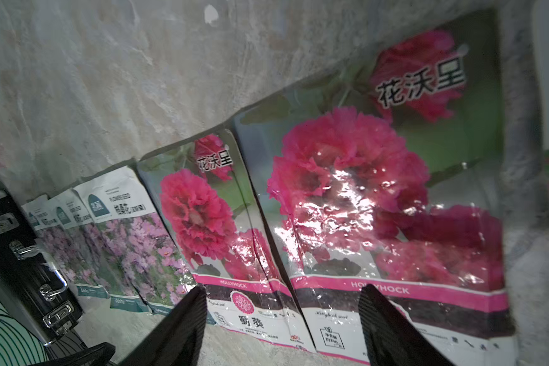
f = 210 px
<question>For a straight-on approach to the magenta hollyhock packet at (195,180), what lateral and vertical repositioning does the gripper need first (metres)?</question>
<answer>Left by 0.060 m, up by 0.018 m.</answer>
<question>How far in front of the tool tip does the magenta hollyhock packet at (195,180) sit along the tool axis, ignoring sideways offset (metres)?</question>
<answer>0.071 m.</answer>
